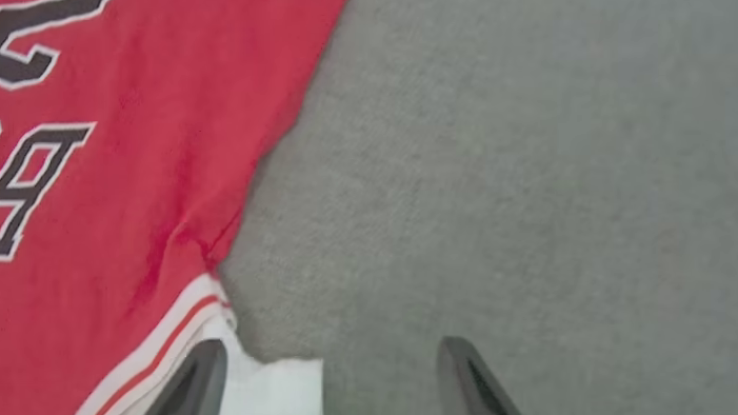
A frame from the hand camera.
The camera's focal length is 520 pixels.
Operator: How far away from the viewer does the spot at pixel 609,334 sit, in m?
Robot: 0.207
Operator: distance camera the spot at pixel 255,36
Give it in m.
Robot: 0.239
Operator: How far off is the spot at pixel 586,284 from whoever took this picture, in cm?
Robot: 21.3
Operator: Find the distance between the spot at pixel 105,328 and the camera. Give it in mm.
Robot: 185
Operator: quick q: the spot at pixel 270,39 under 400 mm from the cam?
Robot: Yes
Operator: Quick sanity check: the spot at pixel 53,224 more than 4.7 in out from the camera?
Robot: Yes
